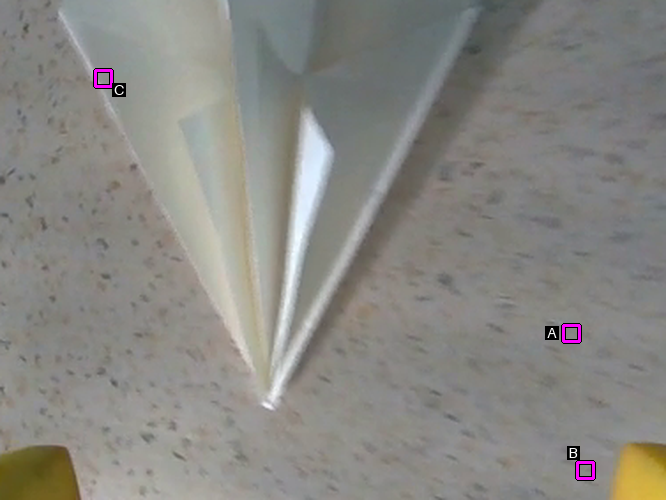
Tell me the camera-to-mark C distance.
Depth: 21.8 cm.
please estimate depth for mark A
Around 20.3 cm.
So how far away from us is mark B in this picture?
Mark B sits about 20.7 cm away.
